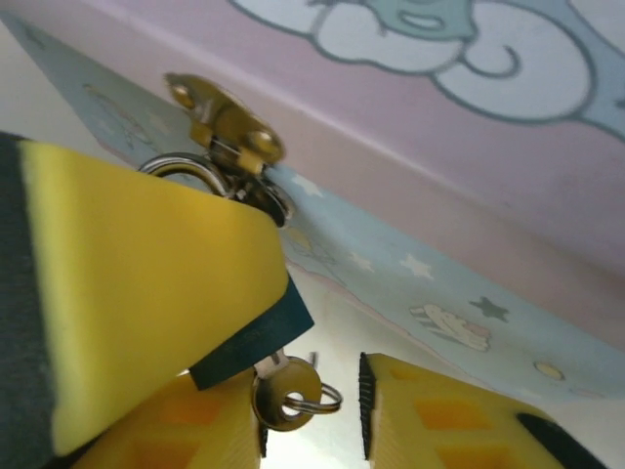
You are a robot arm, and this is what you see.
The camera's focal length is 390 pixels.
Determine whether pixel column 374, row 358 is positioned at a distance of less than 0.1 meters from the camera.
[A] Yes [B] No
[A]
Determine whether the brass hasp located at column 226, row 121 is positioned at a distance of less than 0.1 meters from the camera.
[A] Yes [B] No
[A]
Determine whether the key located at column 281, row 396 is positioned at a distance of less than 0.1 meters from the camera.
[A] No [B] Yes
[B]
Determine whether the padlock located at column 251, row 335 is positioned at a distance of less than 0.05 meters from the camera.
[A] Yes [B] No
[B]
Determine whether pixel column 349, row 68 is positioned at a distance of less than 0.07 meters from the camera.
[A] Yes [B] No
[A]
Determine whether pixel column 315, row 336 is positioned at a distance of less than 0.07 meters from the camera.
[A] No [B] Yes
[A]
